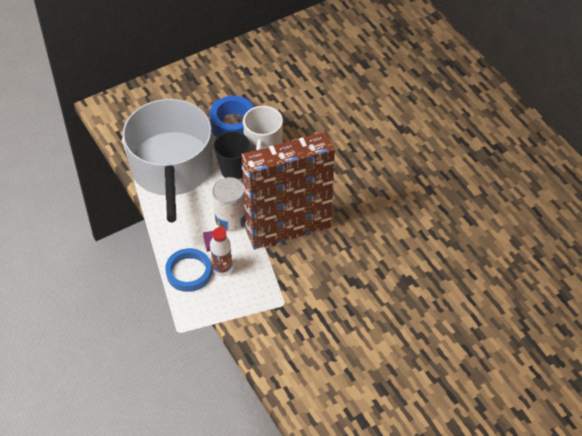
what is distance between the mug @ x=263, y=125 and the can @ x=229, y=203
Tell me briefly.
They're about 0.30 metres apart.
The spot at x=152, y=263 or the can @ x=229, y=203: which one is nearer the camera? Tell me briefly.
The can @ x=229, y=203, I think.
When you look at this picture and think about how far things are from the camera, which would you say is nearer, the spot at x=125, y=217 or the bottle @ x=221, y=252? Tell me briefly.
The nearer one is the bottle @ x=221, y=252.
How far does the spot at x=326, y=143 lie from the point of view of this shot? Tell me briefly.
About 2.26 metres.
Estimate the distance from the camera to the spot at x=131, y=249. Tell me briefly.
The camera is 3.27 metres from the spot at x=131, y=249.
